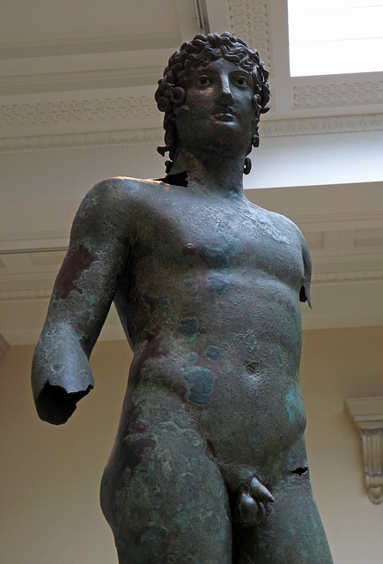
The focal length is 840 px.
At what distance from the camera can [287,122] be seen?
8.23 metres

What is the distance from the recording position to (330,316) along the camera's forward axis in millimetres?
10633

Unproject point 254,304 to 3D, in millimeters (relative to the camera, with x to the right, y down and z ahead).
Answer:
(179, 64, 2396)

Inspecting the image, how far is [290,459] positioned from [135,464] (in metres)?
0.44

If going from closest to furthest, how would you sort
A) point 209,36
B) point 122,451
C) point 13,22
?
point 122,451
point 209,36
point 13,22

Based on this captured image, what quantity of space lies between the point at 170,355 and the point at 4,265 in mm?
8036

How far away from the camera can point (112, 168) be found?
8188 millimetres

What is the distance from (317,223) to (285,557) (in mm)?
6934

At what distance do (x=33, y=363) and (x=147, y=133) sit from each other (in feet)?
20.6

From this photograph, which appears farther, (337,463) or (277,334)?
(337,463)

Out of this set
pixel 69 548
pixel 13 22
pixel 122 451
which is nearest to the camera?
pixel 122 451

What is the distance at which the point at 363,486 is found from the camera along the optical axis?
9625 millimetres

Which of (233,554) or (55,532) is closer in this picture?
(233,554)

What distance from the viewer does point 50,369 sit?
2172 mm

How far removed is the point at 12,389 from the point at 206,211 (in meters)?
8.67

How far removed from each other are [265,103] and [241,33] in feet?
15.4

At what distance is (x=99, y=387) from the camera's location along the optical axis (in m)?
10.6

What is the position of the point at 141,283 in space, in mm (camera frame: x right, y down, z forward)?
(-148, 4, 2467)

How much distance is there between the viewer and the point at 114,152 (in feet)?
27.2

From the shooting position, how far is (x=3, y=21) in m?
7.59

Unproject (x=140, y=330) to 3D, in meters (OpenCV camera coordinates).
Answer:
(-0.15, 0.14, 2.40)

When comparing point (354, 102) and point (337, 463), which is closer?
point (354, 102)

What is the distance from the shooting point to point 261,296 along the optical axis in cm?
243
